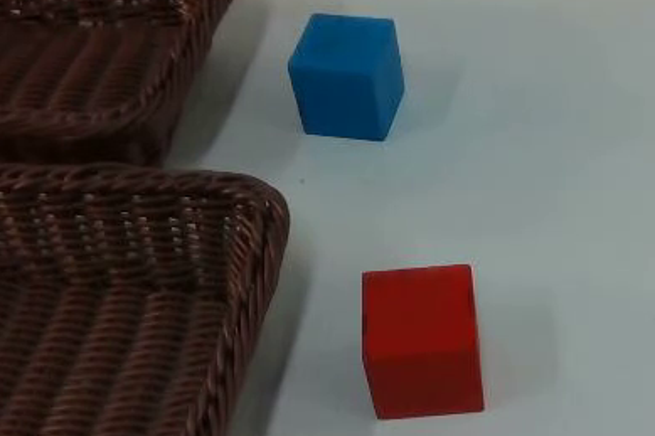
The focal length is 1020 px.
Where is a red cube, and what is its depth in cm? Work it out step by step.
Pixel: (421, 339)
Edges: (414, 267), (426, 417)
Size in the image = √((426 − 414)² + (417 − 267)²) = 150 px
Real size ≈ 6.8 cm
Distance = focal length × real size / size in the image = 1020 × 6.8 / 150 = 46.2 cm
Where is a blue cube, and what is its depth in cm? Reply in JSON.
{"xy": [344, 73], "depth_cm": 55.7}
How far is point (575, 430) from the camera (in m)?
0.458
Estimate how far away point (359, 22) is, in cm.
58.3
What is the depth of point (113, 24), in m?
0.654
